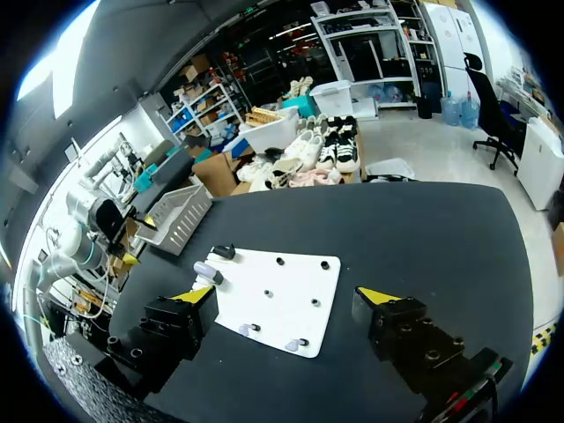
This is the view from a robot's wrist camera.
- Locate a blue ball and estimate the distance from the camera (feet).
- I don't see the blue ball anywhere in the frame.
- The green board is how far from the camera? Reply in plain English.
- I don't see the green board anywhere in the frame.
